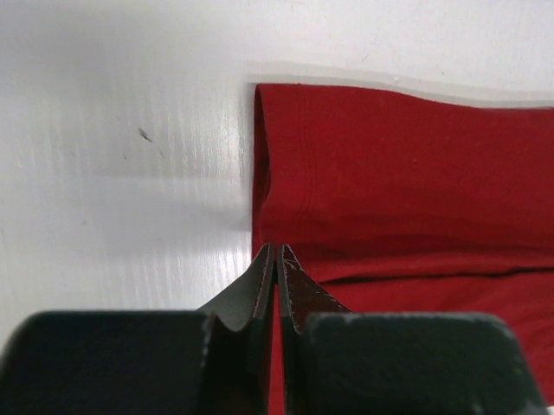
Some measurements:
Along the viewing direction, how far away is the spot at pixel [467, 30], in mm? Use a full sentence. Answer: Along the camera's viewing axis, the spot at pixel [467, 30] is 183 mm out.
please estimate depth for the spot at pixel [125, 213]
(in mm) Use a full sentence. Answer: From where the picture was taken, the spot at pixel [125, 213] is about 162 mm away.
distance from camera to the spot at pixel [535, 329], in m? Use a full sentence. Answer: In this image, the depth of the spot at pixel [535, 329] is roughly 0.262 m.
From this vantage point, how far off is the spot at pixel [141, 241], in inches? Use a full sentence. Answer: Relative to the camera, the spot at pixel [141, 241] sits at a depth of 6.6 in.
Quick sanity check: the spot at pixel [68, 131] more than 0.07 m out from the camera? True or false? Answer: True.
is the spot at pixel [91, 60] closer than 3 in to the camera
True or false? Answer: False.
